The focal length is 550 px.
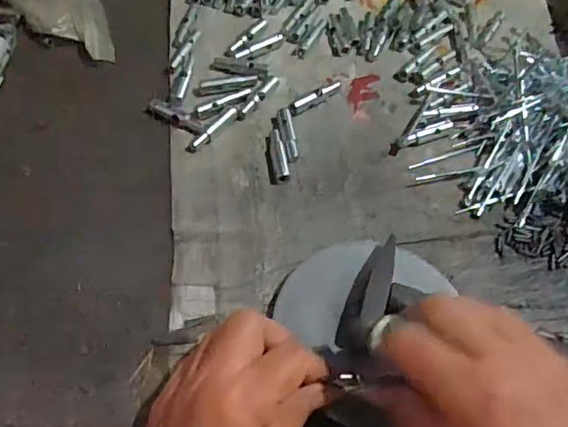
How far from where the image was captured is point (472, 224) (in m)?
0.418

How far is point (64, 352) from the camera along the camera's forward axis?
1.116 feet

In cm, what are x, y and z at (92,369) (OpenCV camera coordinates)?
(-11.6, 9.4, 33.5)

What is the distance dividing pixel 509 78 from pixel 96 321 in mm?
392

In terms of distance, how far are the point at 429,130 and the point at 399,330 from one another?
235 mm

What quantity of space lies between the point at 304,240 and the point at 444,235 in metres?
0.106

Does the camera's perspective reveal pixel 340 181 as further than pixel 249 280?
Yes

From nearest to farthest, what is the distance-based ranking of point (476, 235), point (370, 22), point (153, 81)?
point (476, 235)
point (153, 81)
point (370, 22)

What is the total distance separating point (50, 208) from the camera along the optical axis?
1.324ft

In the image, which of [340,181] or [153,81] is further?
[153,81]

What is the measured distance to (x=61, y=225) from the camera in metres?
0.395

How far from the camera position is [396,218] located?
413mm

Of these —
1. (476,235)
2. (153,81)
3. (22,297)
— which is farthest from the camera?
(153,81)

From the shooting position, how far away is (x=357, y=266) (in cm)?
37.5

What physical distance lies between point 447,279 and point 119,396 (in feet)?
0.745

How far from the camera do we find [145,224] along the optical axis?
402 millimetres

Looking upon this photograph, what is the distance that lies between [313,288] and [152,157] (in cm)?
17.3

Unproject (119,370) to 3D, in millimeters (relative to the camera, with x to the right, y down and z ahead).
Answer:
(-101, 95, 336)

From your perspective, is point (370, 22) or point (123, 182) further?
point (370, 22)

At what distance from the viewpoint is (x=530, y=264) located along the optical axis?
40.0cm

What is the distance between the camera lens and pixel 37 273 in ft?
1.216

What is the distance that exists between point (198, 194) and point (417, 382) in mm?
224

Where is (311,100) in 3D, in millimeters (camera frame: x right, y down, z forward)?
(24, -98, 478)
